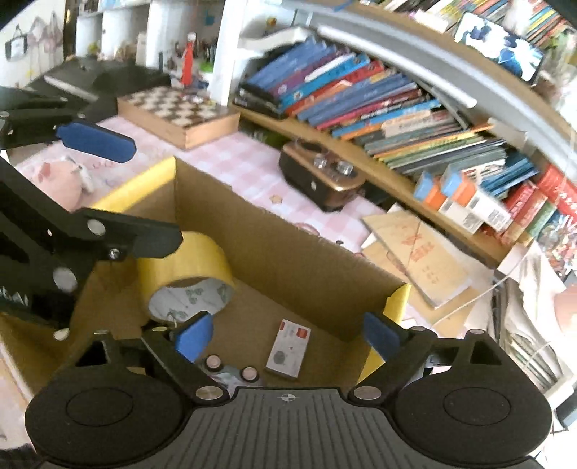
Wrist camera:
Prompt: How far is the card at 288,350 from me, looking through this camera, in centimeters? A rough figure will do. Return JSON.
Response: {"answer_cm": 24}

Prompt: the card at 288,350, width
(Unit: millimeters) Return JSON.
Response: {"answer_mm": 31}

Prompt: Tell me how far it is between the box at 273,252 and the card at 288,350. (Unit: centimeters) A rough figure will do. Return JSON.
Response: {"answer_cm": 9}

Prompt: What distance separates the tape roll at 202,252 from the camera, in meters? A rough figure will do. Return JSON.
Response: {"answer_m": 0.21}

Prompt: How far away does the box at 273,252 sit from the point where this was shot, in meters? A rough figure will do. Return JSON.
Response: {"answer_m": 0.24}

